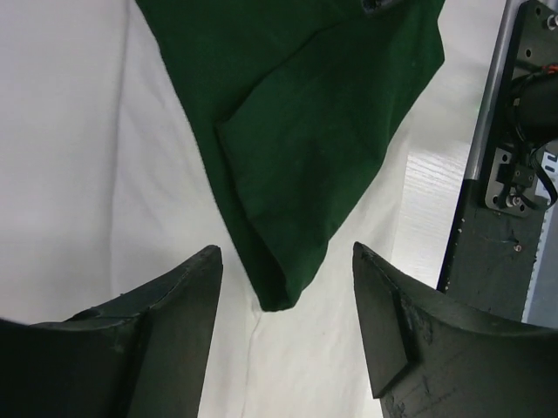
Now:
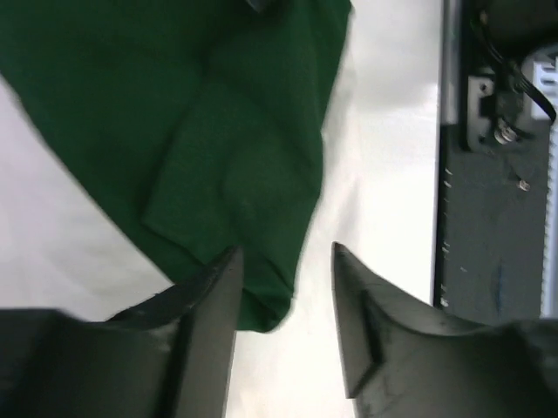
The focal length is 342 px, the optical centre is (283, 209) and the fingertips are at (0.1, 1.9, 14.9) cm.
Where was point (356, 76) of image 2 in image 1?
[414, 118]
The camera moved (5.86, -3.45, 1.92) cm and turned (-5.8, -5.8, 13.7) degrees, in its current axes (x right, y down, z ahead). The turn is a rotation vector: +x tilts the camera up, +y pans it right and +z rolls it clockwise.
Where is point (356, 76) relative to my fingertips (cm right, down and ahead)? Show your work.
Match in image 1: (414, 118)
Lens distortion: small
Corrected for the turn = (414, 118) rotated by (5.8, 5.8, -13.7) degrees = (429, 40)
Shift in x = 429 - 356 = 73 px
Pixels from centre = 429 - 283 = 146 px
Depth = (focal length · move right - pixels from centre · move ahead) / shift = (342 · 5.86 - 146 · 1.92) / 73 = (2004.12 - 280.32) / 73 = 1723.8 / 73 = 23.6 cm
Right of the camera = (x - centre x) · depth / focal length = (356 - 283) · 23.6 / 342 = 5.0 cm
Down from the camera = (y - centre y) · depth / focal length = (76 - 209) · 23.6 / 342 = -9.2 cm
From the fingertips = (right, down, depth) - fingertips = (5.0, -9.2, 23.6) - (0.1, 1.9, 14.9) = (4.9, -11.1, 8.7) cm
If I closed now, would that point be between the fingertips? no
